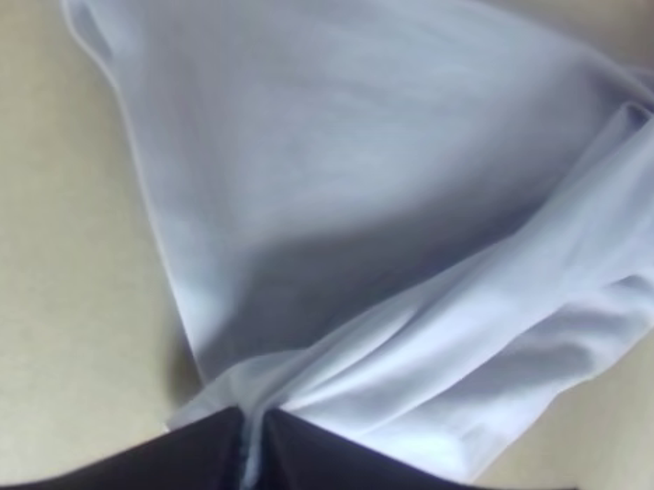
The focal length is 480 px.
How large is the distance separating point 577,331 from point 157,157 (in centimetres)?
19.4

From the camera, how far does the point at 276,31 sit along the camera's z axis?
0.136m

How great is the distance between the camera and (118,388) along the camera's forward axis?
12.2cm

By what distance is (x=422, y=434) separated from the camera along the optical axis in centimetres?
15.5

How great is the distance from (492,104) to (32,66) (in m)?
0.163

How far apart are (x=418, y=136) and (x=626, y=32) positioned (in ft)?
0.949

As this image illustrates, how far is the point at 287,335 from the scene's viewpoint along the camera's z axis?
0.468ft

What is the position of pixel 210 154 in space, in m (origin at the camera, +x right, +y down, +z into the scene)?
(-0.031, -0.025, 0.127)

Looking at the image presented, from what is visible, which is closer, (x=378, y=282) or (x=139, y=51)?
(x=139, y=51)

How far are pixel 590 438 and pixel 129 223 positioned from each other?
0.936ft

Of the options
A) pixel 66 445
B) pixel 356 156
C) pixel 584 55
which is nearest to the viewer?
pixel 66 445

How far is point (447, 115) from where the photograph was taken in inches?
6.65

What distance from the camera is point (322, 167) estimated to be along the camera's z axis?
14.3 cm

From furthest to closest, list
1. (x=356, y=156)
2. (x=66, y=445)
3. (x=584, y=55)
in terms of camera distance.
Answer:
(x=584, y=55) > (x=356, y=156) > (x=66, y=445)

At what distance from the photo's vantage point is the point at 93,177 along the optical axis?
0.120 meters

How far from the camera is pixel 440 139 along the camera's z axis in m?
0.167

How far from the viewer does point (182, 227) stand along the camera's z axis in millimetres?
127

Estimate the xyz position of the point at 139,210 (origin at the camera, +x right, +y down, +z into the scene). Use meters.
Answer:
(-0.052, -0.010, 0.127)

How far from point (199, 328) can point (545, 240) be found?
13.0 cm

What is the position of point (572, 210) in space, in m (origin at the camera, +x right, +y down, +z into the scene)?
(0.102, -0.016, 0.182)

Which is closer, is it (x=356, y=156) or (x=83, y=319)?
(x=83, y=319)

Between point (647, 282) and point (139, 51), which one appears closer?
point (139, 51)

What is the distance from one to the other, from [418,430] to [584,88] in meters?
0.197
